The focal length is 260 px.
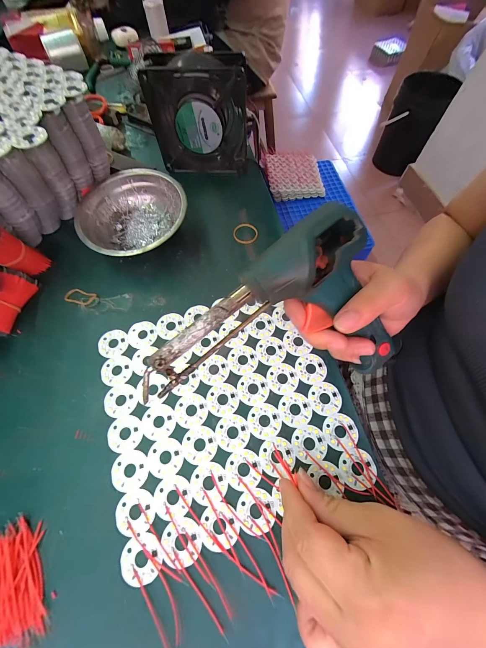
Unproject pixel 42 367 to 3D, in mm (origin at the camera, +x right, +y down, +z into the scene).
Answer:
(-206, 45, 263)

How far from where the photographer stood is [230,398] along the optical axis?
0.245 meters

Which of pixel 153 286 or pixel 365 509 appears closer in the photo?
pixel 365 509

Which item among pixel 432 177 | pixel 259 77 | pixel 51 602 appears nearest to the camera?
pixel 51 602

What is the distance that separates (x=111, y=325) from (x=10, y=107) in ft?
0.764

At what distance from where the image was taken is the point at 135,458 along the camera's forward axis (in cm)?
22.3

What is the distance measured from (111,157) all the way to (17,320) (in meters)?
0.272

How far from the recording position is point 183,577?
0.188 meters

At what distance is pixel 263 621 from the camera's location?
17.8cm

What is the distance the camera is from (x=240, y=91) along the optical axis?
30.1 cm

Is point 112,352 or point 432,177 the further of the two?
point 432,177

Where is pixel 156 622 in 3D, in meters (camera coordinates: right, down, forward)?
(-0.060, 0.207, 0.178)

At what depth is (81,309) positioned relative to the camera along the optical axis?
0.289 m

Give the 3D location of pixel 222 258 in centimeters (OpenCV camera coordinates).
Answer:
(-2.6, -8.2, 32.2)

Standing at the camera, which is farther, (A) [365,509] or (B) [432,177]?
(B) [432,177]

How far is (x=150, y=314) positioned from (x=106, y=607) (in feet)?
0.780

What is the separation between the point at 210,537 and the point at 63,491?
0.426ft

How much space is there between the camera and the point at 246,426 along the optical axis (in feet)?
0.768

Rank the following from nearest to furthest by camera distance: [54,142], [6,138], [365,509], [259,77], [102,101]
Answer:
[365,509] → [6,138] → [54,142] → [102,101] → [259,77]

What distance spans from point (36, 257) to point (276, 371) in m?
0.303

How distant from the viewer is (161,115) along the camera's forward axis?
1.060ft

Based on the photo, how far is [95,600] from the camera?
0.187m

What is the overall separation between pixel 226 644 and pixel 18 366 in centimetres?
29.4
